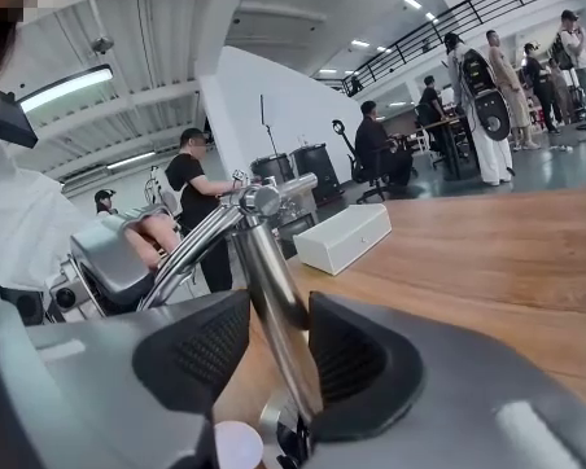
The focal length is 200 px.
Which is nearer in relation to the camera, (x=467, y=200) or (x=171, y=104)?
(x=467, y=200)

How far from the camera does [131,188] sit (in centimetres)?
372.9

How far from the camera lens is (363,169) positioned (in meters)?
2.179

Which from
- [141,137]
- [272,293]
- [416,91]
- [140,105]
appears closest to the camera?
[272,293]

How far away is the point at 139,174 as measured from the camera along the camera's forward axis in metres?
3.774

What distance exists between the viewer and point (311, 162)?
3035 mm

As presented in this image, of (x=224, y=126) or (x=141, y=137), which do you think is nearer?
(x=224, y=126)

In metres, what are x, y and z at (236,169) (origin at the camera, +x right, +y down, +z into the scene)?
(-0.714, -0.811, 2.299)

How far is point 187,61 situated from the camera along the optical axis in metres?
1.717

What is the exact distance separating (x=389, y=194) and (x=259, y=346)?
2.522 meters

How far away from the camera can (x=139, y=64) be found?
1370 mm

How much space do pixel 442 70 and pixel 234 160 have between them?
5690 millimetres

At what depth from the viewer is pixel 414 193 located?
7.183 ft

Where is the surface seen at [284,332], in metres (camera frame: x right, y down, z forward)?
(-0.005, 0.058, 0.113)

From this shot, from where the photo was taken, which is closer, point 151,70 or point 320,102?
point 151,70

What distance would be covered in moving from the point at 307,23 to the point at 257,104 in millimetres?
4795

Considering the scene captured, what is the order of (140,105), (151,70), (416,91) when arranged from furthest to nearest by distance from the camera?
(416,91), (140,105), (151,70)

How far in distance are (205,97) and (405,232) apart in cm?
266.9

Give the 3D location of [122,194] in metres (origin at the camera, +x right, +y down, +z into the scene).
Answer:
(-4.027, -0.763, 3.645)

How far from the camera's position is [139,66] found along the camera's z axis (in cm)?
141.5

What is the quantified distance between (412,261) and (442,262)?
0.063 metres

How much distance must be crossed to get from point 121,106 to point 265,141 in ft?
7.433

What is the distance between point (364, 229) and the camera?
19.29 inches
